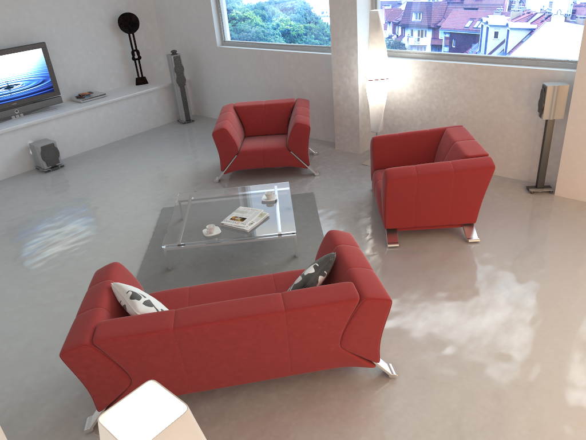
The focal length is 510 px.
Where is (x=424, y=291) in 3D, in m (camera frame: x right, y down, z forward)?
(1.02, 0.56, 3.95)

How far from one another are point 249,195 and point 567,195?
10.5 feet

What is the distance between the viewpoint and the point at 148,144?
25.5 feet

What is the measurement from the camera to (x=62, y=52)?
766 cm

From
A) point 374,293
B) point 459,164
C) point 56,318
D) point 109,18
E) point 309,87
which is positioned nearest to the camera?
point 374,293

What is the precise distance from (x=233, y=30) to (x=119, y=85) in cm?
221

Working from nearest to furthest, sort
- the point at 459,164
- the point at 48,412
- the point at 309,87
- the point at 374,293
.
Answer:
the point at 374,293, the point at 48,412, the point at 459,164, the point at 309,87

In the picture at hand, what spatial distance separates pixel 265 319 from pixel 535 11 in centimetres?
421

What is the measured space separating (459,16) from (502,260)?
278 centimetres

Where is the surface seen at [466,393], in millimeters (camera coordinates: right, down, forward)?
(1039, 1039, 3045)

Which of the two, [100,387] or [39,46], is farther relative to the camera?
[39,46]

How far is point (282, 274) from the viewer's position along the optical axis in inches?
142

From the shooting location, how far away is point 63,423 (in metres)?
3.09

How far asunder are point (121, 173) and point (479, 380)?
5257 mm

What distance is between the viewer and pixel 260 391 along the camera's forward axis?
10.5 feet

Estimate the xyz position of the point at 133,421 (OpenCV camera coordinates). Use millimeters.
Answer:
(-281, 356, 895)

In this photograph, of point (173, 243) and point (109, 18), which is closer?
point (173, 243)

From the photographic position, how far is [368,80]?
5.77 metres

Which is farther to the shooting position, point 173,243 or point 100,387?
point 173,243

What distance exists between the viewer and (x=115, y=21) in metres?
8.17

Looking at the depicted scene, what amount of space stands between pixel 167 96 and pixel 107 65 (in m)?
1.05

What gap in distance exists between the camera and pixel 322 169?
632 centimetres

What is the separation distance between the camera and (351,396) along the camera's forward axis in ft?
10.1
